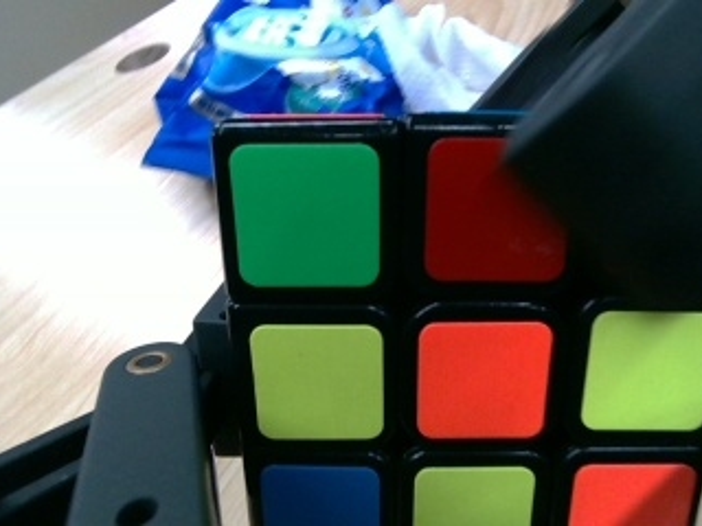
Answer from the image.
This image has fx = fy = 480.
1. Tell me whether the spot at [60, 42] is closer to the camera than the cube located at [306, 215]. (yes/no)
No.
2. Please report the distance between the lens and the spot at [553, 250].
~6.0 cm.
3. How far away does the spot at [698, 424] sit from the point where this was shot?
~6.3 cm.
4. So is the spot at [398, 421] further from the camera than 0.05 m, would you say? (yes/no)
Yes.
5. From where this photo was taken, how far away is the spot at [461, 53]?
~25.0 cm.
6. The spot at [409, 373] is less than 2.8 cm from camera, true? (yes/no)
No.
